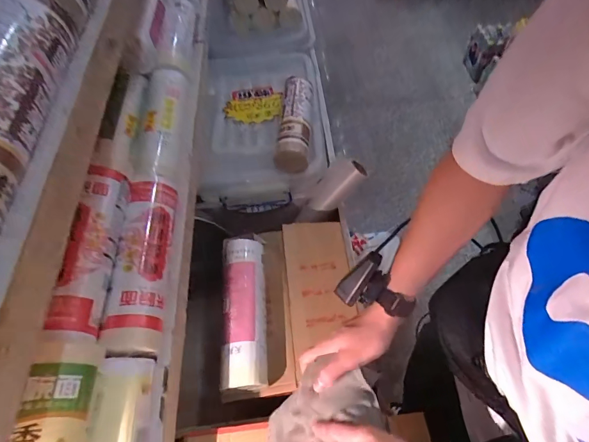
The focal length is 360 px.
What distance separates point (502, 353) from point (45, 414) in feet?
1.41

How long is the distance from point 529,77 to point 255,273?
47.8cm

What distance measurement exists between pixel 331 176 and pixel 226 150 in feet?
0.78

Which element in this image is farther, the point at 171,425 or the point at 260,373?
the point at 260,373

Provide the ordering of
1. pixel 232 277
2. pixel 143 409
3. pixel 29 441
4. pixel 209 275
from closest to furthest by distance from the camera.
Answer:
pixel 29 441 → pixel 143 409 → pixel 232 277 → pixel 209 275

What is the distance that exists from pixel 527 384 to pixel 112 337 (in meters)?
0.42

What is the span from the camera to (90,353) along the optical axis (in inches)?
14.66

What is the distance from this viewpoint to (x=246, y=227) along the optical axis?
839mm

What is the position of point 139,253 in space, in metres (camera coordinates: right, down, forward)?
(-0.189, 0.040, 0.467)

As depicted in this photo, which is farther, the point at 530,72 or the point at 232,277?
the point at 232,277

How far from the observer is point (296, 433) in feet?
1.37

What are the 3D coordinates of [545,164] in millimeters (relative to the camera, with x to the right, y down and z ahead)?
(253, -57, 337)

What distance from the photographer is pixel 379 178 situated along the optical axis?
165.9 centimetres

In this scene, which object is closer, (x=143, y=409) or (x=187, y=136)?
(x=143, y=409)

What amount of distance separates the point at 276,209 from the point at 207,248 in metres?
0.17

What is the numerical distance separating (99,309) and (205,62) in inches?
26.69

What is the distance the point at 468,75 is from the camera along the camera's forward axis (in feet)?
7.05

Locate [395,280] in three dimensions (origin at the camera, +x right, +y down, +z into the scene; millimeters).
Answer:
(121, 71, 418)

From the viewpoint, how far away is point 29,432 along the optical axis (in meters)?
0.31

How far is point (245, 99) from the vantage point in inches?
34.77

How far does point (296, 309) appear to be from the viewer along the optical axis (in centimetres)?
62.5

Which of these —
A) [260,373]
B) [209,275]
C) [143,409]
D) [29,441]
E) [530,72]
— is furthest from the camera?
[209,275]

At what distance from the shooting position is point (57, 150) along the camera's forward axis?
0.935 ft
